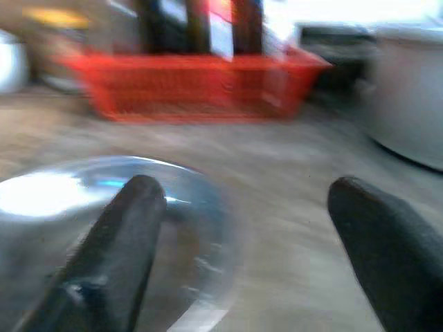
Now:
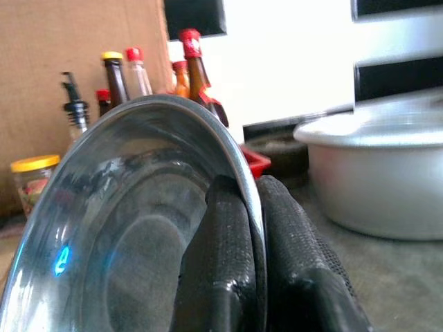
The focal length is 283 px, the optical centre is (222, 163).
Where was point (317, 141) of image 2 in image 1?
[407, 38]
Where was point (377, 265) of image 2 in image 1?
[426, 195]
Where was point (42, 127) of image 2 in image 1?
out of view
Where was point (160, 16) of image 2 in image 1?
out of view
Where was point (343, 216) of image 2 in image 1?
[399, 138]
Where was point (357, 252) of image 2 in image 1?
[404, 178]
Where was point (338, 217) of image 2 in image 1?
[392, 139]
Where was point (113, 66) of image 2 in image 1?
out of view
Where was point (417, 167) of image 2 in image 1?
out of view
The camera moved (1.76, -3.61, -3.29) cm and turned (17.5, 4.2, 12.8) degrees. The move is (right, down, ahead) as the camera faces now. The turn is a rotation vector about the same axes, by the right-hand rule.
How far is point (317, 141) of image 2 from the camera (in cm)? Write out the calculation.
Same point in image 1: (407, 38)
Lens distortion: small
Without the rotation = (407, 38) rotated by (-17.5, -4.2, -12.8) degrees = (344, 104)
Shift in y = 104 - 141 = -37 px
Pixels from centre = 104 - 163 = -59 px
Depth = (focal length · move down - pixels from centre · move ahead) / shift = (283 · (-3.61) - (-59) · (-3.29)) / (-37) = (-1021.63 - 194.11) / (-37) = -1215.74 / (-37) = 32.9 cm
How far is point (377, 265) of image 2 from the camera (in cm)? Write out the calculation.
Same point in image 1: (426, 195)
Lens distortion: small
Without the rotation = (426, 195) rotated by (-17.5, -4.2, -12.8) degrees = (418, 238)
Shift in x = 418 - 377 = 41 px
Pixels from centre = 418 - 222 = 196 px
Depth = (focal length · move right - pixels from centre · move ahead) / shift = (283 · 1.76 - 196 · (-3.29)) / 41 = (498.08 - (-644.84)) / 41 = 1142.92 / 41 = 27.9 cm
